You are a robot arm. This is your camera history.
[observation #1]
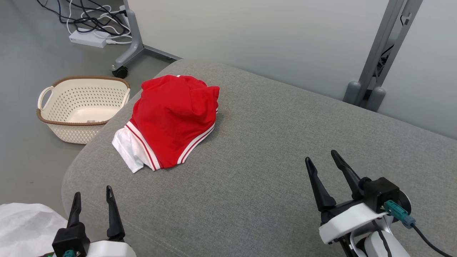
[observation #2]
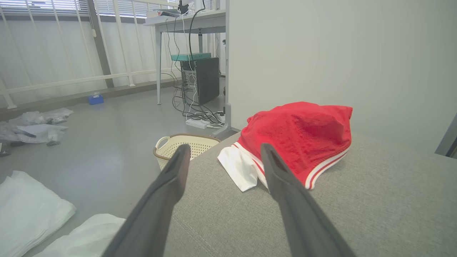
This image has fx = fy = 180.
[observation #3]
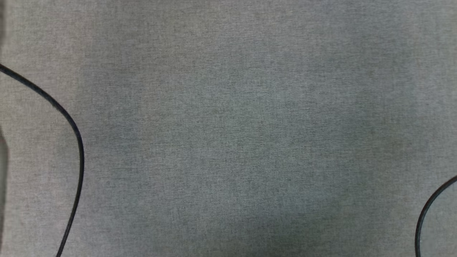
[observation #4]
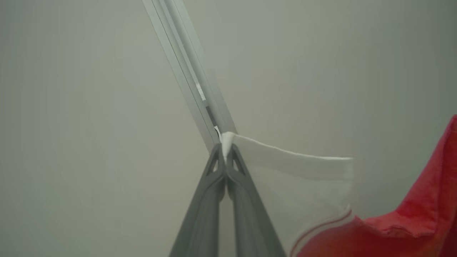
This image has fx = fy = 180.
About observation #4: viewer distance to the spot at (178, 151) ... 0.3 m.
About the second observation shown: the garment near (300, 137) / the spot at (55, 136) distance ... 1.5 m.
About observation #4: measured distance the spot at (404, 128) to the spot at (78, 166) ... 0.8 m.
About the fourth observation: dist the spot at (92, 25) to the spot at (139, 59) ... 0.1 m.
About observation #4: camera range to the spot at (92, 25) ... 0.3 m.
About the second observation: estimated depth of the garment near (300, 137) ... 0.3 m.
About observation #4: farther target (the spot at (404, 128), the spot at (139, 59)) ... The spot at (404, 128).
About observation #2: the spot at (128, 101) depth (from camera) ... 1.9 m.
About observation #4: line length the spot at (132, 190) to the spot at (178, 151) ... 0.1 m.
